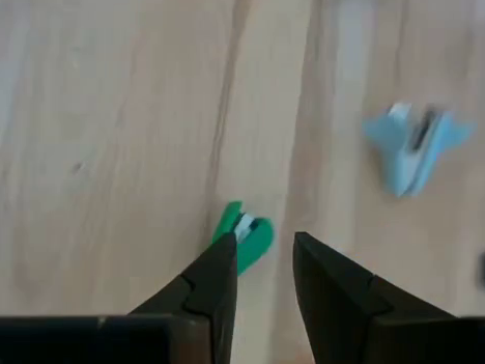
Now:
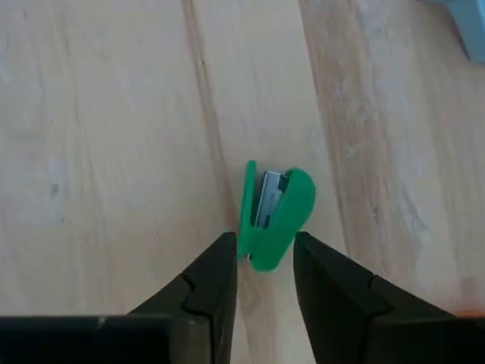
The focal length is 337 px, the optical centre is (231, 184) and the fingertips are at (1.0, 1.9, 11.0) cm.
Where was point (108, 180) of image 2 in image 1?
[123, 177]
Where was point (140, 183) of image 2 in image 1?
[147, 188]
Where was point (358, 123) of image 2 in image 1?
[310, 202]
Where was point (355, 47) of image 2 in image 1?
[322, 154]
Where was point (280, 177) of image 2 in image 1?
[252, 220]
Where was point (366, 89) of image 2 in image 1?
[320, 184]
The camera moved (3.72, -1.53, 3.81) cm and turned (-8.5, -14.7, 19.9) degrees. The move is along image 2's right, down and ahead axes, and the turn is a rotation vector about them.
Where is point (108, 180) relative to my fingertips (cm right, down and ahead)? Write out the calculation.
Match in image 1: (123, 177)
Lens distortion: small
Corrected for the turn = (123, 177) rotated by (8.5, 14.7, -19.9) degrees = (206, 150)
Shift in x = 206 − 108 = 98 px
Pixels from centre = 206 − 231 = -25 px
Depth = (focal length × move right − pixels from centre × move ahead) / shift = (337 × 3.72 − (-25) × 3.81) / 98 = (1253.64 − (-95.25)) / 98 = 1348.89 / 98 = 13.8 cm
Right of the camera = (x − centre x) × depth / focal length = (108 − 231) × 13.8 / 337 = -5.0 cm
Down from the camera = (y − centre y) × depth / focal length = (180 − 184) × 13.8 / 337 = -0.2 cm
From the fingertips = (right, down, depth) − fingertips = (-5.0, -0.2, 13.8) − (1.0, 1.9, 11.0) = (-6.0, -2.1, 2.8) cm
Between the fingers? no
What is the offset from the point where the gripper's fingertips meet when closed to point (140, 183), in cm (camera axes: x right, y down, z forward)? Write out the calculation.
Match in image 1: (147, 188)
Lens distortion: small
Corrected for the turn = (147, 188) rotated by (8.5, 14.7, -19.9) degrees = (231, 152)
Shift in x = 231 − 140 = 91 px
Pixels from centre = 231 − 231 = 0 px
Depth = (focal length × move right − pixels from centre × move ahead) / shift = (337 × 3.72 − 0 × 3.81) / 91 = (1253.64 − 0) / 91 = 1253.64 / 91 = 13.8 cm
Right of the camera = (x − centre x) × depth / focal length = (140 − 231) × 13.8 / 337 = -3.7 cm
Down from the camera = (y − centre y) × depth / focal length = (183 − 184) × 13.8 / 337 = 0.0 cm
From the fingertips = (right, down, depth) − fingertips = (-3.7, 0.0, 13.8) − (1.0, 1.9, 11.0) = (-4.7, -1.9, 2.8) cm
Between the fingers? no
